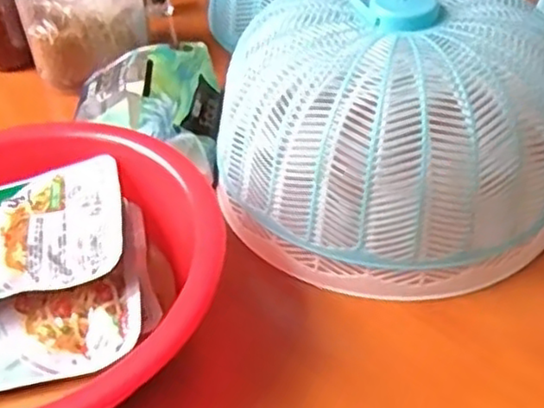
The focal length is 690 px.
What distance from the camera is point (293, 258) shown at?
0.44 m

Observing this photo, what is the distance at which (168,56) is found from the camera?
1.763 ft

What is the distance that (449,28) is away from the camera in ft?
1.41

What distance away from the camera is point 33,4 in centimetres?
58.3

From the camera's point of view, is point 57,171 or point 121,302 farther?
point 57,171

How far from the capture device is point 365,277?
42.5 cm

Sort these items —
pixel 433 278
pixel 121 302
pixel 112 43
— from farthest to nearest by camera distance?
pixel 112 43 > pixel 433 278 > pixel 121 302

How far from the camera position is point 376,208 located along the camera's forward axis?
0.40 m

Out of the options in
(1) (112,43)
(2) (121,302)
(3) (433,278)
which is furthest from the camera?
(1) (112,43)

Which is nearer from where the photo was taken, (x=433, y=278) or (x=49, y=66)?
(x=433, y=278)

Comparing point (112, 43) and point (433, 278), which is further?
point (112, 43)

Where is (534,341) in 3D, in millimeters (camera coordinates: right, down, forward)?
(149, 78, 401)

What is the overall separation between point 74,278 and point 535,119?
276 millimetres

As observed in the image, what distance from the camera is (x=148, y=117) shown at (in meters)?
0.49

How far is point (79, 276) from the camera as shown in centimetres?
36.7

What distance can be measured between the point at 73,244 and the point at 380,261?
0.18 m

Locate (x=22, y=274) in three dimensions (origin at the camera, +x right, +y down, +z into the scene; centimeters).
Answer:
(-13.6, 3.8, 36.8)

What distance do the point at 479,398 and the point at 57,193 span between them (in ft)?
0.90

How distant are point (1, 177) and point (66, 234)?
81 millimetres

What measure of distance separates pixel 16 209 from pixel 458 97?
269 millimetres

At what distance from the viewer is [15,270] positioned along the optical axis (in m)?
0.37

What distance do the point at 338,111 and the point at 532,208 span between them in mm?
133

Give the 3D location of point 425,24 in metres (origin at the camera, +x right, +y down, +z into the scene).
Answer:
(0.093, -0.109, 0.433)
